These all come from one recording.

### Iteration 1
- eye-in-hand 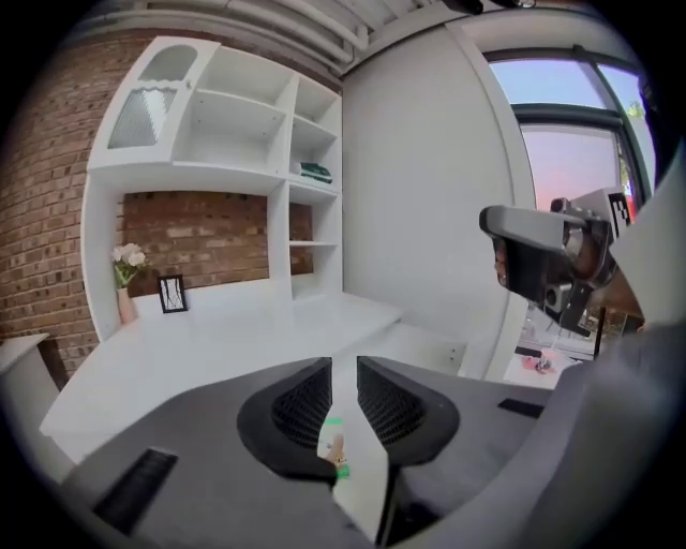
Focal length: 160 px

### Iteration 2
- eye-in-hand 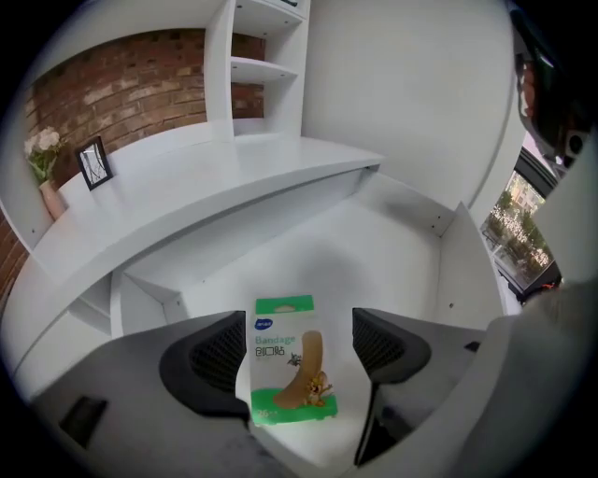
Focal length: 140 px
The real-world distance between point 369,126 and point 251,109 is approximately 0.600 meters.
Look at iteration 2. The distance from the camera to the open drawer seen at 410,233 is 0.278 meters.
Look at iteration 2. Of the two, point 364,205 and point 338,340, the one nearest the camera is point 338,340.
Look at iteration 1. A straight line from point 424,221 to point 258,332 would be 0.885 meters long.
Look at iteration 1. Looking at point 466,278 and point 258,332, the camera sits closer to point 258,332.
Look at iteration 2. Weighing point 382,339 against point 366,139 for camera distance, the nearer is point 382,339.
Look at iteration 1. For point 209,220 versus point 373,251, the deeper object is point 373,251.
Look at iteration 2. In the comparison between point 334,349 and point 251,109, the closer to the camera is point 334,349.
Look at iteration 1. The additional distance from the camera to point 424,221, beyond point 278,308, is 0.189 meters.
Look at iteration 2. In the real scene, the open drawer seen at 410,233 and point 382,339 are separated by 0.319 meters, point to point.
